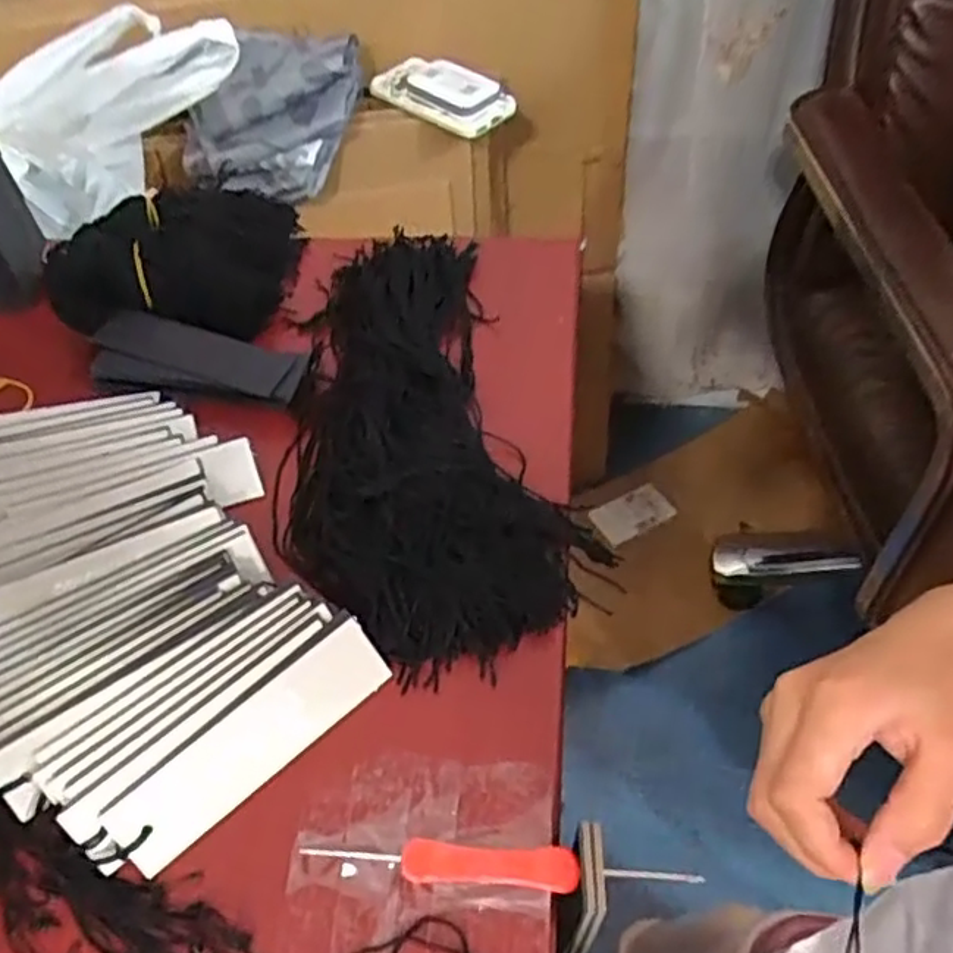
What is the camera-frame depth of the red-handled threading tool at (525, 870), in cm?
31.2
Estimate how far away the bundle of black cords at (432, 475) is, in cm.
43.7
